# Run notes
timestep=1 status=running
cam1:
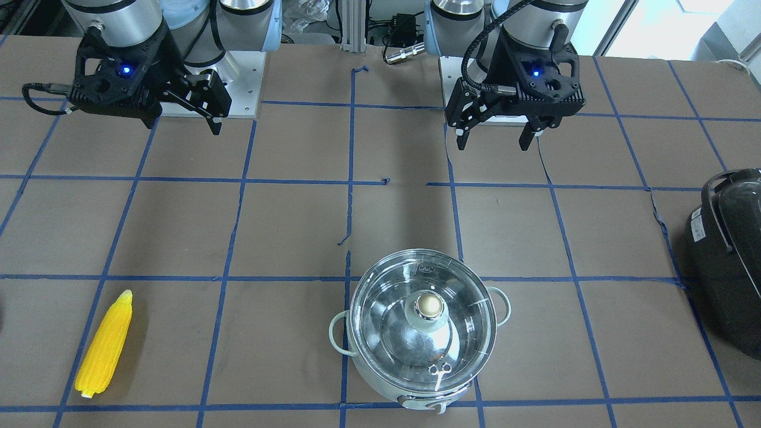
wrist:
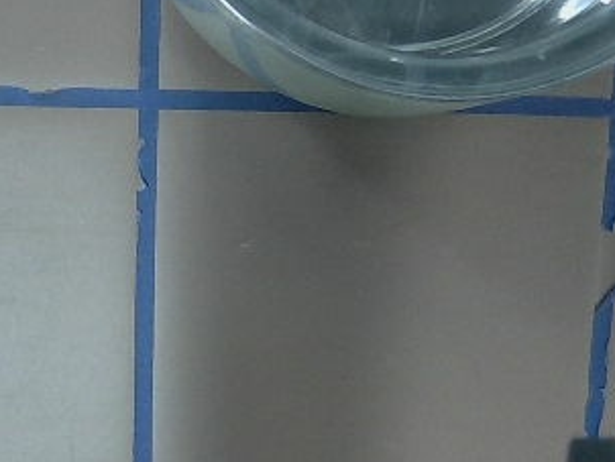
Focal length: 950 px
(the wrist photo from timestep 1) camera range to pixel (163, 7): 47.1 cm
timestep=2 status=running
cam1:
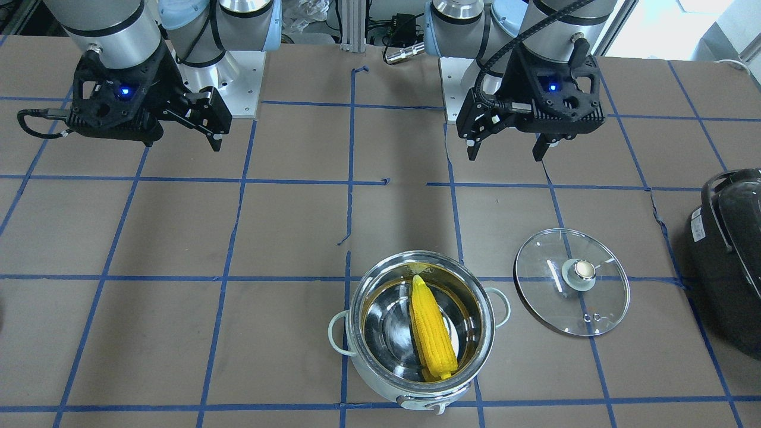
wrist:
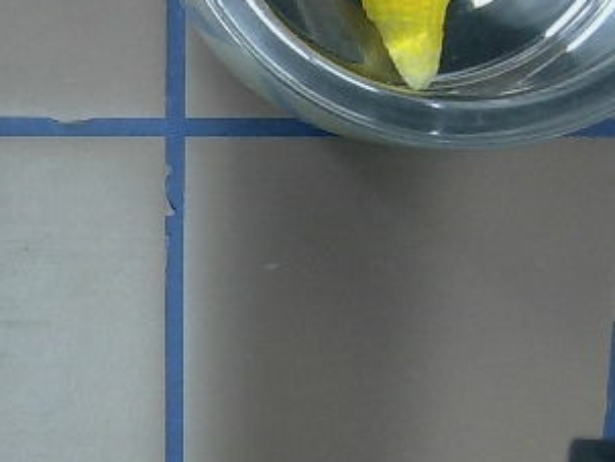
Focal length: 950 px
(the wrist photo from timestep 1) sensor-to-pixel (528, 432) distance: 52.1 cm
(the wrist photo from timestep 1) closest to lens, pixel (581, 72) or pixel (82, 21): Pixel (581, 72)
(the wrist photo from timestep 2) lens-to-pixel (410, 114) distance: 36.5 cm
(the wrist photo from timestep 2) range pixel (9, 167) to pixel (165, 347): 12.6 cm
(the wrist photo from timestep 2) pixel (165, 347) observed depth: 50.7 cm
